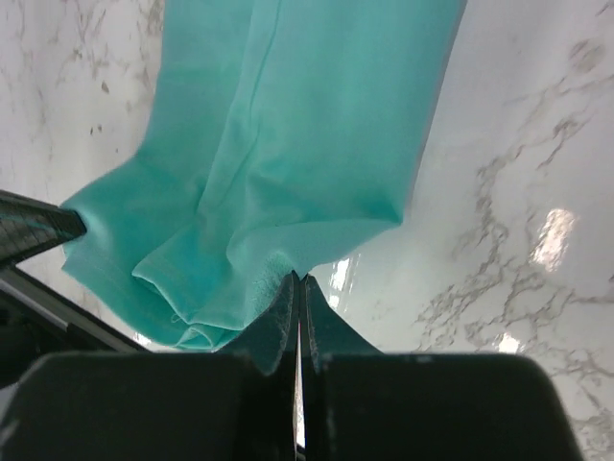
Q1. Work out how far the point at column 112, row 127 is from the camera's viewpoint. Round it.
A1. Approximately 0.31 m.

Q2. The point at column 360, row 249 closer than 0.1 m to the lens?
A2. Nope.

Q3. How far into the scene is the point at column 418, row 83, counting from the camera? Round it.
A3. Approximately 0.19 m.

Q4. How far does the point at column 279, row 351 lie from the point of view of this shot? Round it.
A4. Approximately 0.08 m.

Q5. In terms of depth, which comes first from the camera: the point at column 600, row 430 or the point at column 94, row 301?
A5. The point at column 600, row 430.

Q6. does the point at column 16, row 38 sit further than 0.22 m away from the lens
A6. Yep.

